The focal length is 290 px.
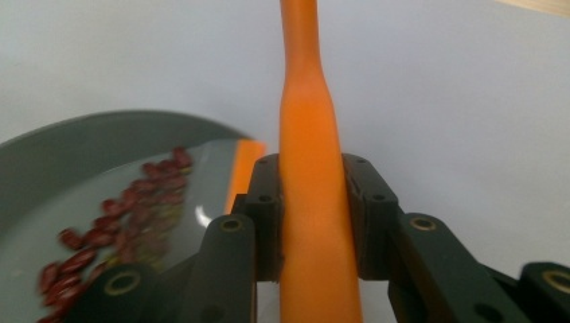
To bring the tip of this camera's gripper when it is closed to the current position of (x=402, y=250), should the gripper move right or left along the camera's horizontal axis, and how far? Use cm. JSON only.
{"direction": "right", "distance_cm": 1.8}

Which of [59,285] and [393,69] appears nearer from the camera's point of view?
[59,285]

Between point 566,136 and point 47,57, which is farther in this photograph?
point 47,57

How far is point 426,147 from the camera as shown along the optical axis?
7.13 inches

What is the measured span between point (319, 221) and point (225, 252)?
3.2 centimetres

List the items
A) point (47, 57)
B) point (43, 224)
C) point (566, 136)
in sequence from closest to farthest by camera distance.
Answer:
point (43, 224) < point (566, 136) < point (47, 57)

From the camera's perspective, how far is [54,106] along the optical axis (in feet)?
0.696

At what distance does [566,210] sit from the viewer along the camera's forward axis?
15.6 cm

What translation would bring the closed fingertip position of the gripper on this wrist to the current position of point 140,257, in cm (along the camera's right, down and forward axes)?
(-8.0, 3.9, 3.2)

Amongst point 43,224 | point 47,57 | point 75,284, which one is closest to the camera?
point 75,284

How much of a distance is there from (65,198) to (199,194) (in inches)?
3.12

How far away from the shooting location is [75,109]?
0.210 meters

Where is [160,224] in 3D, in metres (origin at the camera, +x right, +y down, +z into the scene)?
(-0.067, 0.034, 0.159)

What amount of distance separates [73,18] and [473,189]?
361 mm

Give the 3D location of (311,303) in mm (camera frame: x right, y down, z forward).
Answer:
(7, 35, 72)

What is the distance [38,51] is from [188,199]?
21.2cm

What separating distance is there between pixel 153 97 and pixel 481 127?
22.7 centimetres

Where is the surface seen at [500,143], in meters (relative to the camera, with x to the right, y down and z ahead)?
(0.136, -0.012, 0.181)

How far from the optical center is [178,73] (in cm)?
22.7

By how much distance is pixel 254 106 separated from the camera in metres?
0.205

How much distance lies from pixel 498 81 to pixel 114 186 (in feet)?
0.884

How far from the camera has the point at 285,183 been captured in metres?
0.093

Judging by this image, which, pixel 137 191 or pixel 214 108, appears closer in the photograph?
pixel 137 191

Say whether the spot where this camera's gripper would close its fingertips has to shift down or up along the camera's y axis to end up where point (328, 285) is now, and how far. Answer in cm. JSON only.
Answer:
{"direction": "down", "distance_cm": 2.3}

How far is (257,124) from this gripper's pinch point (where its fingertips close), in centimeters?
9.4

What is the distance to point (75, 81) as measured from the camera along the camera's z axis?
0.744 feet

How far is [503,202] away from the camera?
15.9 cm
